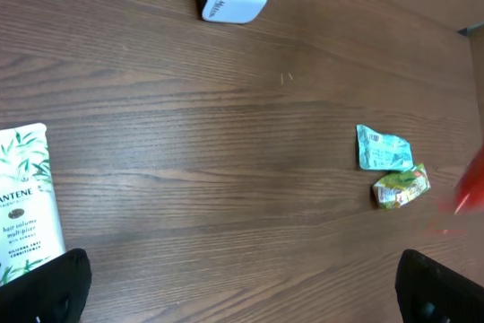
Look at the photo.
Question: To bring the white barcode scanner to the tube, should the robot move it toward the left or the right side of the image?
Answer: Left.

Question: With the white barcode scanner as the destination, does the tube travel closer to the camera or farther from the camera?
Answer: Farther.

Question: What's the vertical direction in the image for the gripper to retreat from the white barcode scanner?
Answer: Down.

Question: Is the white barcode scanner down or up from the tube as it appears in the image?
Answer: Up.

